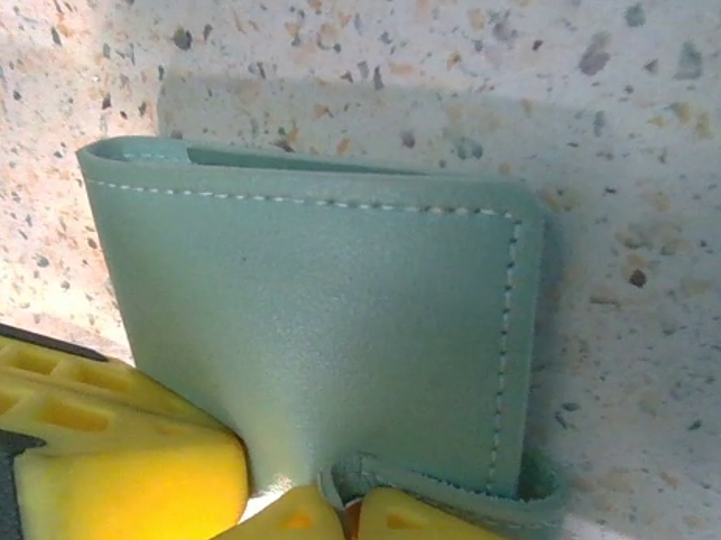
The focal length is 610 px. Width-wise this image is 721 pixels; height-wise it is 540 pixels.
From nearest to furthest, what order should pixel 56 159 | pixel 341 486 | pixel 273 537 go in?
1. pixel 273 537
2. pixel 341 486
3. pixel 56 159

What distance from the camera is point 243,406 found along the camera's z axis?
0.099 m

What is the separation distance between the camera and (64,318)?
0.144 metres

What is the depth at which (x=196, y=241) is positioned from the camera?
9.0 cm

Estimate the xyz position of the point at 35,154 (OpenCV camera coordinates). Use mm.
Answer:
(-68, -24, 127)

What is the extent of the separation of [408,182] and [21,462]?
59mm

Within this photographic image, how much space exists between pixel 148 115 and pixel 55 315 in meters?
0.065

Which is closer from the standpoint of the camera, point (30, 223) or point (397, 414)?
point (397, 414)

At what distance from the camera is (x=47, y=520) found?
0.243 feet

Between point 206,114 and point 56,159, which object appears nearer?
point 206,114

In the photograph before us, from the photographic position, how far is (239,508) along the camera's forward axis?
0.338 ft

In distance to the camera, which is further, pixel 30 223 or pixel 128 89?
pixel 30 223

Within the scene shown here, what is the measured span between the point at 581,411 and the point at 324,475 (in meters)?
0.040

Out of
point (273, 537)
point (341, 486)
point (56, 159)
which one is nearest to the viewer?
point (273, 537)

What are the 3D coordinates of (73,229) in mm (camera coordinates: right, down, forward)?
(-62, -9, 130)

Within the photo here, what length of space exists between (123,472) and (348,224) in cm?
4.6

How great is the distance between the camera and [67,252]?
5.27 inches

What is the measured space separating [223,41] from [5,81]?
0.058m

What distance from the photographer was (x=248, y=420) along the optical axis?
0.326 ft

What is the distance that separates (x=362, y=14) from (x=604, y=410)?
0.211 feet

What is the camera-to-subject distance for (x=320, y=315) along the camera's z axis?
0.085 m

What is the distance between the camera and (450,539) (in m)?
0.072

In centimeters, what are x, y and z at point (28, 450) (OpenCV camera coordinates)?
(-4.2, 2.3, 7.5)
